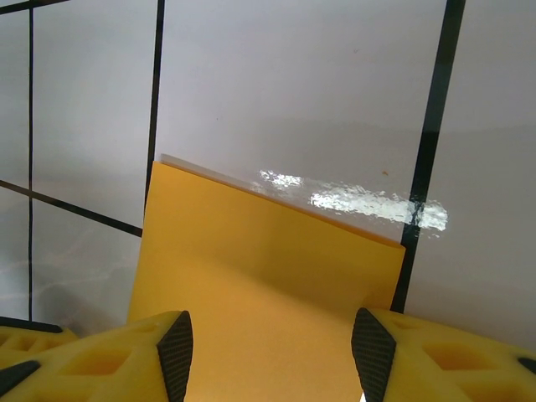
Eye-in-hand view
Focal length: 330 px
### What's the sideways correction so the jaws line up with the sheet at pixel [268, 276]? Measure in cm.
0.2 centimetres left

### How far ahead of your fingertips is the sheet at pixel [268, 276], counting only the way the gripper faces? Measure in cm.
1.8 centimetres

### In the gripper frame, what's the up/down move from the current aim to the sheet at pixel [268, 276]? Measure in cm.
0.3 centimetres up

